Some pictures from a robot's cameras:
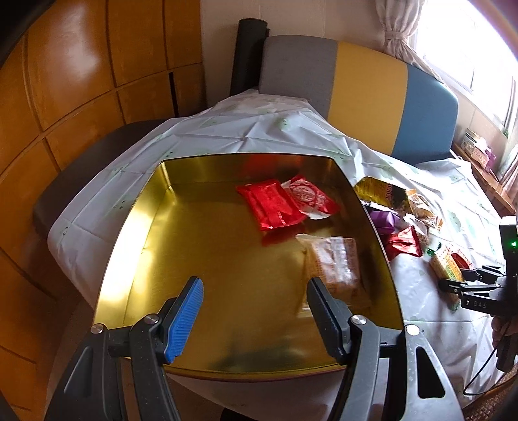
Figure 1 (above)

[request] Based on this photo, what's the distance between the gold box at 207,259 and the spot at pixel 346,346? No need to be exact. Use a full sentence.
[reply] Measured in 3D, the distance from the gold box at 207,259 to the spot at pixel 346,346 is 185 mm.
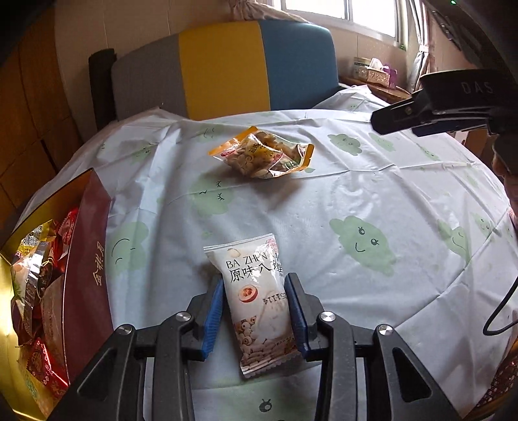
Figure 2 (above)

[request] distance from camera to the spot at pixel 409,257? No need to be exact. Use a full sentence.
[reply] The depth of the spot at pixel 409,257 is 128 mm.
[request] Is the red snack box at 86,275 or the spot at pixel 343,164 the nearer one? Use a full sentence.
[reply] Out of the red snack box at 86,275 and the spot at pixel 343,164, closest to the camera is the red snack box at 86,275.
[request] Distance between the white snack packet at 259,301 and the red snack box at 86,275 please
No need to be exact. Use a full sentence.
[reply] The Euclidean distance from the white snack packet at 259,301 to the red snack box at 86,275 measures 119 mm.
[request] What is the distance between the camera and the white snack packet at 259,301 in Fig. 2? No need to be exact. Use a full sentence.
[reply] In camera coordinates, the white snack packet at 259,301 in Fig. 2 has a depth of 103 mm.
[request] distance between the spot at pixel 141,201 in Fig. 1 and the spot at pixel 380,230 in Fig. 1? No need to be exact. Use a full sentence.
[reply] The real-world distance between the spot at pixel 141,201 in Fig. 1 and the spot at pixel 380,230 in Fig. 1 is approximately 313 mm.
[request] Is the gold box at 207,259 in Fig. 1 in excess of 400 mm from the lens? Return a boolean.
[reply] False
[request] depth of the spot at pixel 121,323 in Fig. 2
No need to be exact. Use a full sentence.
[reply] The depth of the spot at pixel 121,323 in Fig. 2 is 107 mm.
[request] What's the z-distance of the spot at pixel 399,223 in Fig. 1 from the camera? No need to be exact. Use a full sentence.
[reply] From the look of it, the spot at pixel 399,223 in Fig. 1 is 248 mm from the camera.
